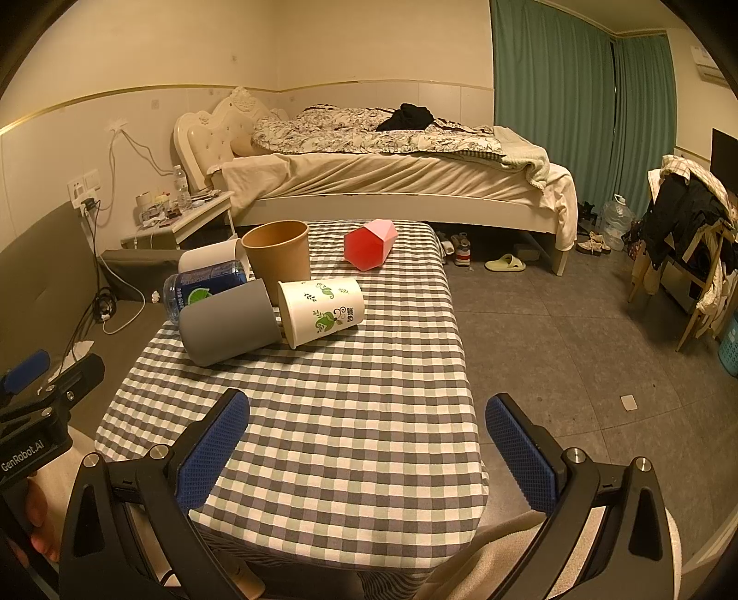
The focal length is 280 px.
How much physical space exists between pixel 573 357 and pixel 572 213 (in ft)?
2.499

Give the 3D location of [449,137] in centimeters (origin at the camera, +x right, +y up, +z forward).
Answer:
(37.9, 80.8, 111.9)

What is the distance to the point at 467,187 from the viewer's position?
119.6 cm

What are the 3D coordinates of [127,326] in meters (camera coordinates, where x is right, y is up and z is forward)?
(-0.750, -0.049, 0.647)

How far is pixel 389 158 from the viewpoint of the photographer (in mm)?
1167

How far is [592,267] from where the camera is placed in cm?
147.0

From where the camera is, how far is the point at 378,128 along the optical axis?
61.36 inches

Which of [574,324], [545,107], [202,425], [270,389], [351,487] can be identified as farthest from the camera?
[545,107]

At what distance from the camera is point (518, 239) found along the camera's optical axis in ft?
5.310

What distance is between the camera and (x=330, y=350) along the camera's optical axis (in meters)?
0.296

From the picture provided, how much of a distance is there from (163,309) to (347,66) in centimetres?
262.3

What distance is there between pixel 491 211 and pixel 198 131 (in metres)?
1.632

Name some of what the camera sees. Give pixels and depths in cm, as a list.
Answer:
- white leaf-print cup (323, 309): 27.5 cm
- grey cup (229, 323): 25.4 cm
- red faceted cup (369, 243): 39.7 cm
- brown paper cup (277, 254): 31.4 cm

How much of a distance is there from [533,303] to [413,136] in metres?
0.976

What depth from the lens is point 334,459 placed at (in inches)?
7.85

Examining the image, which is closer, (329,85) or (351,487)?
(351,487)

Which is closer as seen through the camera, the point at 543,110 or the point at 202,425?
the point at 202,425

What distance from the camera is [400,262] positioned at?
1.442 feet
